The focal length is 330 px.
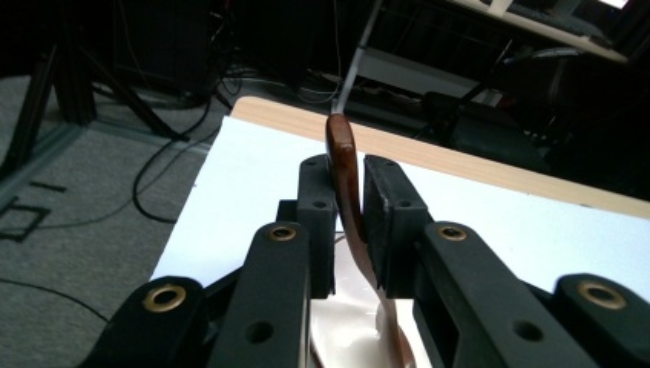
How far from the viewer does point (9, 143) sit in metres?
1.06

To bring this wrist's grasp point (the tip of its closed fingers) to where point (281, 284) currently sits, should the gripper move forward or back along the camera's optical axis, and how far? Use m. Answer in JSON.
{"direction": "back", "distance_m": 0.053}

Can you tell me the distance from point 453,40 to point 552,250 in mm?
1542

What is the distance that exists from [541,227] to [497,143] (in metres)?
0.80

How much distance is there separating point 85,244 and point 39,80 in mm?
553

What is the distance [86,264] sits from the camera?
0.86 metres

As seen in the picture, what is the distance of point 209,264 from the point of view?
0.770 feet

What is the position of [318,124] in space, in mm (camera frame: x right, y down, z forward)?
(-10, -82, 462)

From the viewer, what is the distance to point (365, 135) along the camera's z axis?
1.563 feet

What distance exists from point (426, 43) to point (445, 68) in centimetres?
18.3

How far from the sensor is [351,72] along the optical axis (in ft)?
5.42

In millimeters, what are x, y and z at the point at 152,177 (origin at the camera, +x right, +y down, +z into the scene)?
(-594, -25, 1141)

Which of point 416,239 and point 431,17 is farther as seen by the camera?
point 431,17

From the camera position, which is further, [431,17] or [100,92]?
[431,17]

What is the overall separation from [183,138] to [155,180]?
239mm

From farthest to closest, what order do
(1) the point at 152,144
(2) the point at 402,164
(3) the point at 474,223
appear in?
(1) the point at 152,144 > (2) the point at 402,164 > (3) the point at 474,223

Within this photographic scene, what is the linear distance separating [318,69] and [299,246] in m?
2.06

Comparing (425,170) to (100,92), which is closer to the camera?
(425,170)

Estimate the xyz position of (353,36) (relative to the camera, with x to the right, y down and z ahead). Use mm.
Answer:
(153, -809, 1810)

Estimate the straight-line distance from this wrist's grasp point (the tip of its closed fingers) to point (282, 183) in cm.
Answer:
21.5

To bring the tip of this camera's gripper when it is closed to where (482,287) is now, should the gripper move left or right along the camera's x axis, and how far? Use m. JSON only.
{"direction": "right", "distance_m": 0.017}

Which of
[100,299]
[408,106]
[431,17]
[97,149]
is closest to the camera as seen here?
[100,299]

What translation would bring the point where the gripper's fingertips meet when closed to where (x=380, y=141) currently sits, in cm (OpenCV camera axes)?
(7.0, -6.3, 36.5)

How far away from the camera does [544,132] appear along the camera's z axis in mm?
2196

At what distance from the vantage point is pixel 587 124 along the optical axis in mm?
1100

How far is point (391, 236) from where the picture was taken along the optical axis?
8.0cm

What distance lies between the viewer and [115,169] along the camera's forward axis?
1116mm
